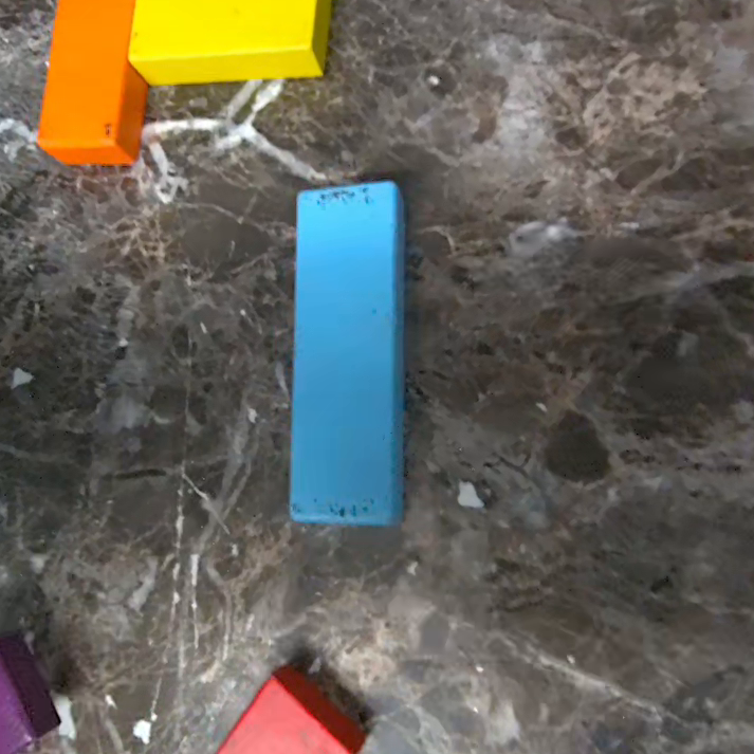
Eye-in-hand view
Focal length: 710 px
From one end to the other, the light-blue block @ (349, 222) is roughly 86 mm.
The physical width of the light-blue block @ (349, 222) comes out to 30 mm.
